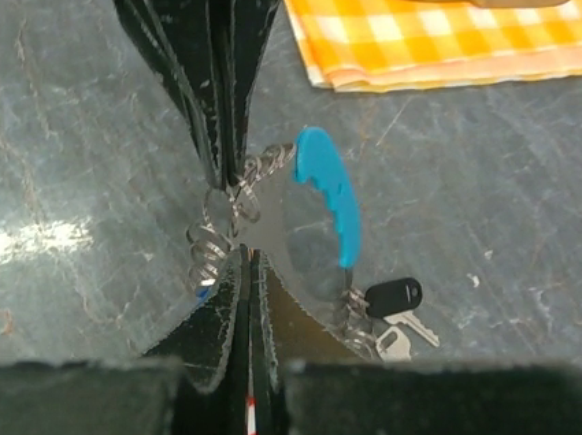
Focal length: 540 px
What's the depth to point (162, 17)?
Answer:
around 139mm
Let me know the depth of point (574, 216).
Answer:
around 444mm
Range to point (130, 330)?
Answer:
around 313mm
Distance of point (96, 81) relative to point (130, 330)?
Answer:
around 167mm
